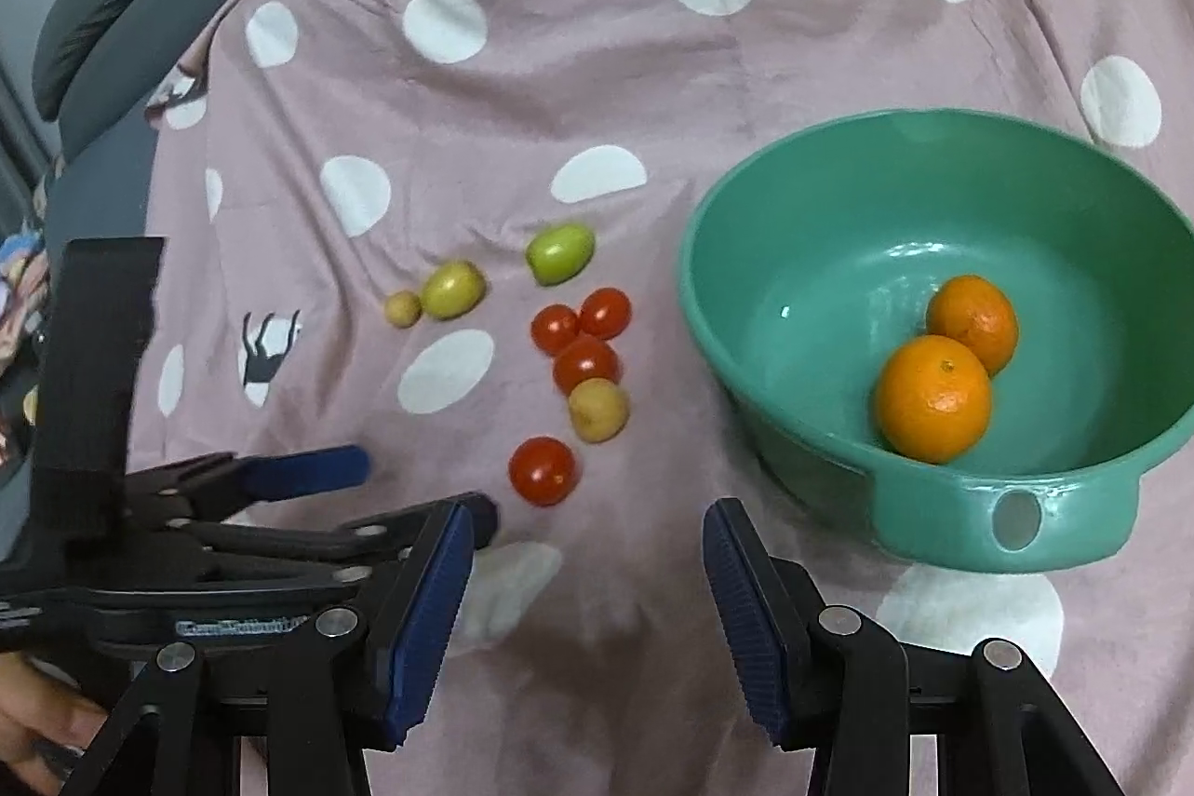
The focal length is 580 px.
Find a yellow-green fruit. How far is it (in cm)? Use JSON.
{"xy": [453, 290], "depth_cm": 37.1}
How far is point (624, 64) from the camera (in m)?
0.374
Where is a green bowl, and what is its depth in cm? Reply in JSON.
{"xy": [815, 257], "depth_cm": 26.1}
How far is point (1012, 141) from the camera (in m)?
0.203
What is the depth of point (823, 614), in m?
0.077
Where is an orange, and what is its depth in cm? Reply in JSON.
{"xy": [933, 395], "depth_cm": 17.0}
